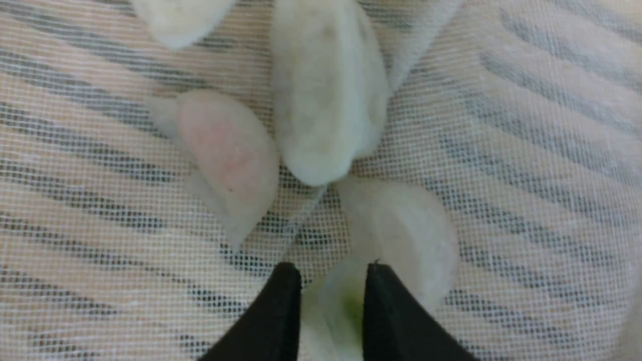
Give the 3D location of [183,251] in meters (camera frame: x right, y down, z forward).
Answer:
(-0.040, 0.019, 0.131)

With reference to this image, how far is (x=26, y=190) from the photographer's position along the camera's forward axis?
12.8cm

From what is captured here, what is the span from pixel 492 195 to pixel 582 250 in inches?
1.33

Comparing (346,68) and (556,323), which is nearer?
(346,68)

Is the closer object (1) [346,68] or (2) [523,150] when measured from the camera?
(1) [346,68]

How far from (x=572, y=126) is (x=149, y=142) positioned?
13.0cm

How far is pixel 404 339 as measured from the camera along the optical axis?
7.9 centimetres

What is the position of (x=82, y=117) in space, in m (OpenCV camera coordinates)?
(-0.069, -0.020, 0.130)

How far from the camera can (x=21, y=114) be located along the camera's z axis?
129mm

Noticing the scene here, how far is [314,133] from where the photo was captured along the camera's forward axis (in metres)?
0.120

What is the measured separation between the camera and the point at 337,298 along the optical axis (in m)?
0.127

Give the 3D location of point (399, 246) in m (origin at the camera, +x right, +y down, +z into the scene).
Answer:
(0.022, 0.017, 0.127)

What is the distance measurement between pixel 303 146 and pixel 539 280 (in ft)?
0.278

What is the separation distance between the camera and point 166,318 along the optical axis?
130 millimetres

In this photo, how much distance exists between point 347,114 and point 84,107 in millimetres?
76

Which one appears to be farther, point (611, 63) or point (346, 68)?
point (611, 63)

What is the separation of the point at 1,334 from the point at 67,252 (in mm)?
29

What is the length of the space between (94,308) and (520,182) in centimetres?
13.1

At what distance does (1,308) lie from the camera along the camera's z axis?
0.413 feet

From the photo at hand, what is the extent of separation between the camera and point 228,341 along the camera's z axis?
79 mm

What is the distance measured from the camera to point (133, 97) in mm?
132
